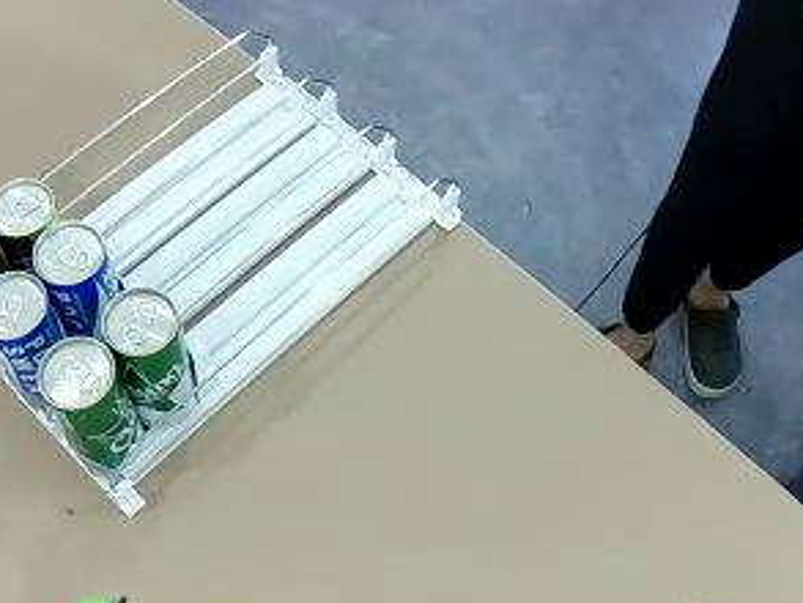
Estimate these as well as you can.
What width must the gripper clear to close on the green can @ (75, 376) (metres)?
0.045
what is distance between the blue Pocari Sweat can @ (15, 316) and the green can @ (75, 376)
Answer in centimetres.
6.4
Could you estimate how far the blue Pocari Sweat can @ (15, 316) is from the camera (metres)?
0.632
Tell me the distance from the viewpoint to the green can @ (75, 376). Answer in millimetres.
617
